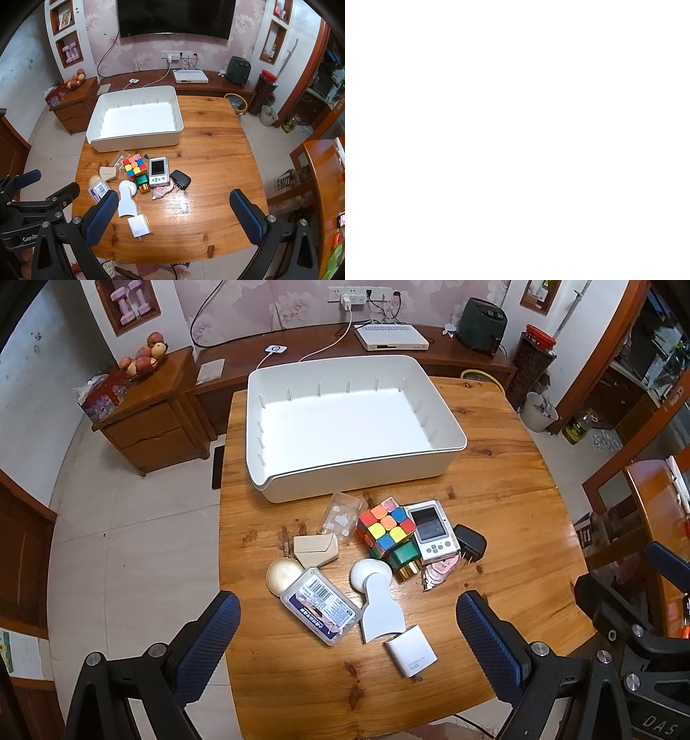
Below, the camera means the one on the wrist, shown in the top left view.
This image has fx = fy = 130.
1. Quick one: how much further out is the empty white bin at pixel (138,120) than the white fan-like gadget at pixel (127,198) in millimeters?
Just about 172 mm.
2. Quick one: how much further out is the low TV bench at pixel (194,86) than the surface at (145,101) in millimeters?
Just about 585 mm.
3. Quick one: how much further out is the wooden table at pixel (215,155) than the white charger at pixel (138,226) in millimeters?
Just about 143 mm.
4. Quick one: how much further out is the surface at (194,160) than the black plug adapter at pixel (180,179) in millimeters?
Just about 58 mm.
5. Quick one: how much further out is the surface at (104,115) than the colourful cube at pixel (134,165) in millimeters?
Just about 149 mm.
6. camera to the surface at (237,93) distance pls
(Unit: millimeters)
1186 mm from the camera.
